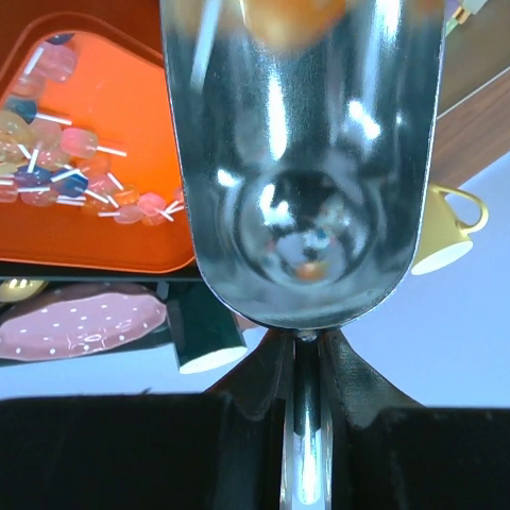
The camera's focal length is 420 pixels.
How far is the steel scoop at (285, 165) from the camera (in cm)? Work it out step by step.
Real size: about 5.8 cm
Opposite edges: (182, 165), (428, 165)
Size in the image = 428 - 182 = 246 px
Depth = focal length * real size / size in the image = 420 * 5.8 / 246 = 9.9 cm
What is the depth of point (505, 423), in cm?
3.3
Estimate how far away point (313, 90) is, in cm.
9.3
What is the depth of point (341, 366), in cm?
9.0
